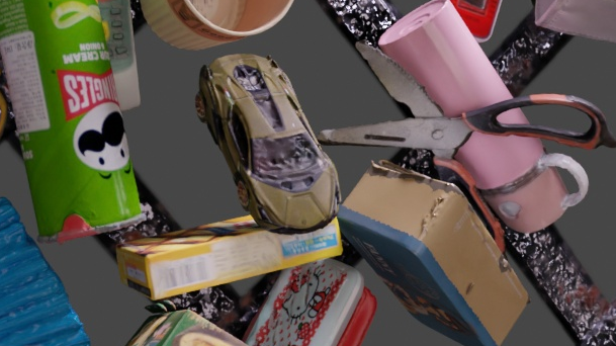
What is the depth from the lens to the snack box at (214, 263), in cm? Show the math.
Edge pixels: (119, 275), (338, 226)
Real span across the view ≈ 15.8 cm
Apparent span = √((338 - 119)² + (275 - 226)²) = 224 px
Focal length ≈ 930 px
Depth = focal length · real span / apparent span = 930 · 15.8 / 224 = 65.6 cm
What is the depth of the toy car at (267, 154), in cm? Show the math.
Edge pixels: (222, 55), (310, 232)
Real span across the view ≈ 13.9 cm
Apparent span = √((310 - 222)² + (232 - 55)²) = 198 px
Depth = focal length · real span / apparent span = 930 · 13.9 / 198 = 65.3 cm
